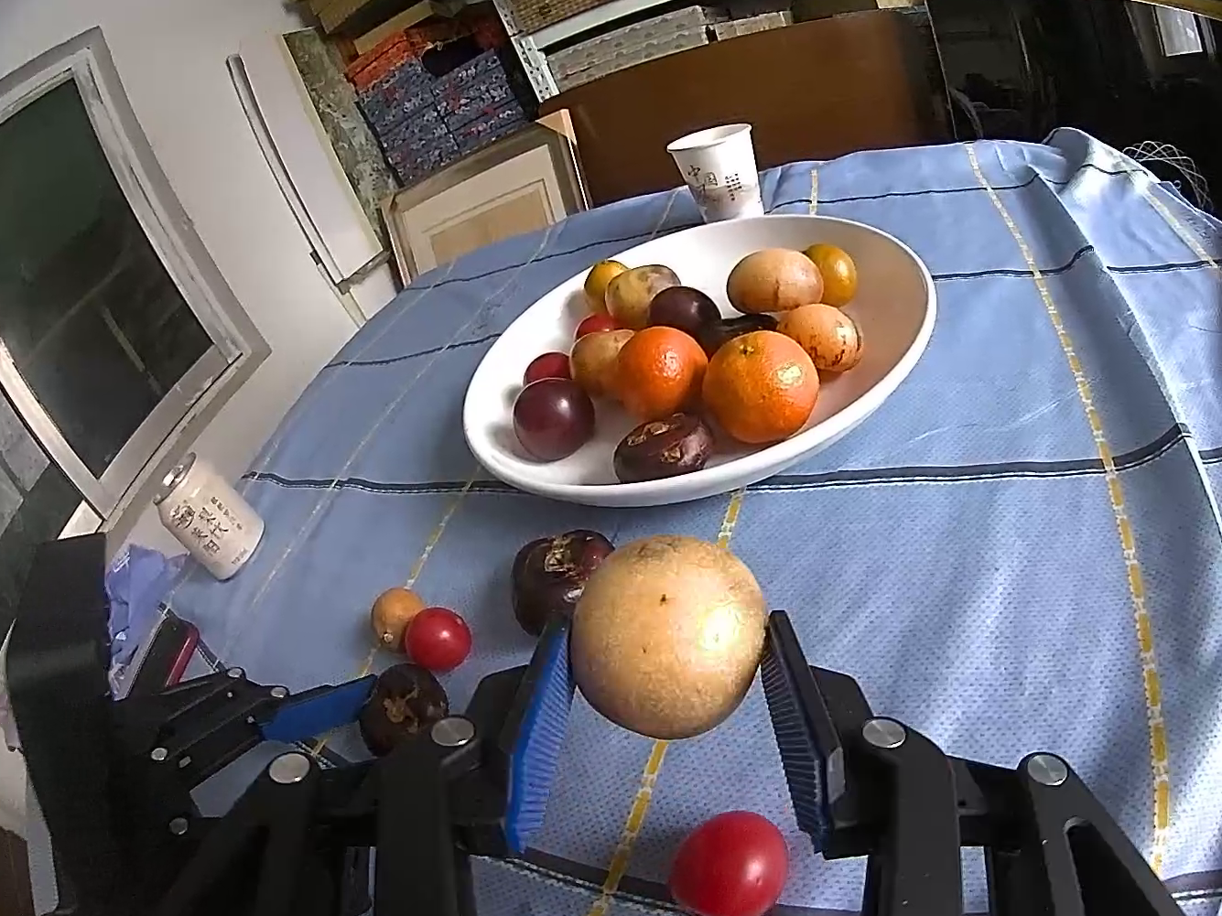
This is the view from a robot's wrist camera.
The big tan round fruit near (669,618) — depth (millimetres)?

106

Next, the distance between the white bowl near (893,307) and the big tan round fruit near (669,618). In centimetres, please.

22.4

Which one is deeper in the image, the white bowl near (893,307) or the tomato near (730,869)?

white bowl

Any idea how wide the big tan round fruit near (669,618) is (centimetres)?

3.9

